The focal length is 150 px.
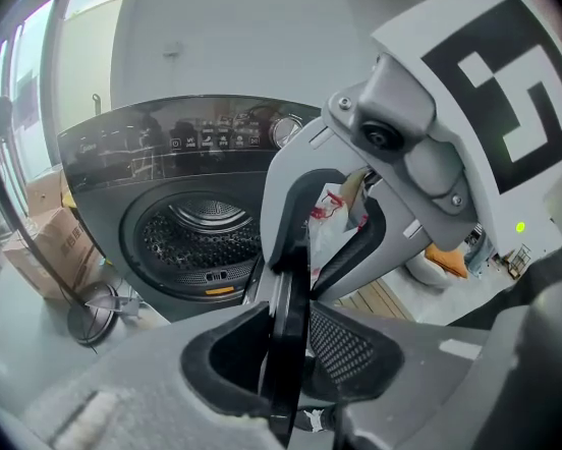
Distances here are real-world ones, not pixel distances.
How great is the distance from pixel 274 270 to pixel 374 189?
95mm

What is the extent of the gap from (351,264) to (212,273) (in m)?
0.527

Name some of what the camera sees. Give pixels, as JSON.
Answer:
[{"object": "drum", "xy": [199, 237]}]

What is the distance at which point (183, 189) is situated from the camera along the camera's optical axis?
27.2 centimetres

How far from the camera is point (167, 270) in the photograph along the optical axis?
0.432 meters

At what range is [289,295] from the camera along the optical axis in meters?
0.097

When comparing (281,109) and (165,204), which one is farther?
(165,204)

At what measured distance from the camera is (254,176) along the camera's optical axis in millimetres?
303

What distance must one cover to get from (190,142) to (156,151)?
6.4 cm

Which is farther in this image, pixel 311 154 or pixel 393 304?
pixel 393 304

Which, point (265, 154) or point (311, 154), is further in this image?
point (265, 154)

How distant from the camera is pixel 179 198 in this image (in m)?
0.283

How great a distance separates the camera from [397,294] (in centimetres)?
108.7

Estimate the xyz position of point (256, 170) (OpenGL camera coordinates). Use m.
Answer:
(-0.050, 0.108, -0.296)

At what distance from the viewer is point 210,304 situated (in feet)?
1.736

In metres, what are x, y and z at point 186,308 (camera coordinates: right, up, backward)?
(-0.381, -0.334, -0.517)

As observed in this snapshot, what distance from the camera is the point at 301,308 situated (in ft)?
0.292

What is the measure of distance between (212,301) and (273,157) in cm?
54.7
